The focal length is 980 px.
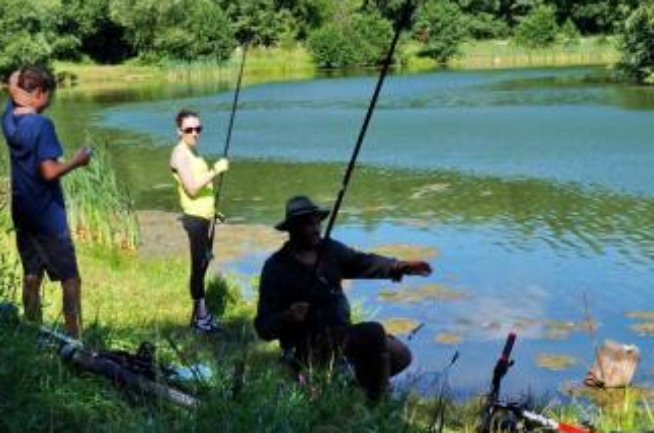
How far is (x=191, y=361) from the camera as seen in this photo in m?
4.73

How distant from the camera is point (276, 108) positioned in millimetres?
37643

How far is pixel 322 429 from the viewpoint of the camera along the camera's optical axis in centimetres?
316

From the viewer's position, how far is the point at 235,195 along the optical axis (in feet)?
60.4

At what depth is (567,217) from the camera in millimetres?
14567

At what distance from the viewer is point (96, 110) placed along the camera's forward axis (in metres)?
38.8

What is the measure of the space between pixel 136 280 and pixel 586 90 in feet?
106

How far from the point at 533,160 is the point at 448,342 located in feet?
40.7

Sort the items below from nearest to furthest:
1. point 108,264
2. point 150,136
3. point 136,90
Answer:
point 108,264 → point 150,136 → point 136,90

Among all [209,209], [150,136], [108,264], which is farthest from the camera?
[150,136]

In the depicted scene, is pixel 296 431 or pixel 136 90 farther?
pixel 136 90

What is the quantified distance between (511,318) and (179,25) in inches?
2127

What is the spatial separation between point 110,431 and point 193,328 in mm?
4445

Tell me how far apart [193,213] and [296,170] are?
13.0m

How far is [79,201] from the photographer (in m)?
12.6

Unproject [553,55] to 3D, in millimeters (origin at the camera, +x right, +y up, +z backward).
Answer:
(16195, 11504, -68433)

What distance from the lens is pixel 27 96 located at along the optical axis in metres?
6.34

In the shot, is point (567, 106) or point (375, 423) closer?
point (375, 423)

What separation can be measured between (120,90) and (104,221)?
40.6m

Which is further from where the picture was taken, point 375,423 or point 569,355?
point 569,355

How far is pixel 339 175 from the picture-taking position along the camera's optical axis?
67.0ft

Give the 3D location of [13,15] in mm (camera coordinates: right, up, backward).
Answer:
(-15976, 10340, -51264)

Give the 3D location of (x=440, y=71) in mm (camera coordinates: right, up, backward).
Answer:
(7186, 9193, -61430)
